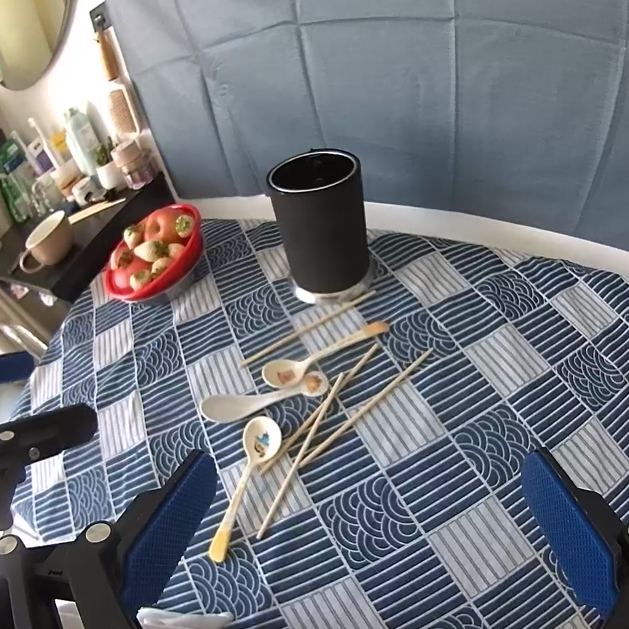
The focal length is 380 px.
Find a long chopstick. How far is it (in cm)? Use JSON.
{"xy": [359, 300], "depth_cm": 47.0}
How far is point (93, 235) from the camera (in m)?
0.55
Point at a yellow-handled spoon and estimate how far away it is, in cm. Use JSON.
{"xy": [261, 436], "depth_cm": 36.9}
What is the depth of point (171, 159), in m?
0.63
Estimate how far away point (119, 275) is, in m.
0.45
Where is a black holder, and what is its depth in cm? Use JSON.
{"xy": [319, 174], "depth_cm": 43.9}
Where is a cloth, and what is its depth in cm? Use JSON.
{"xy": [404, 561], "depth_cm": 29.0}
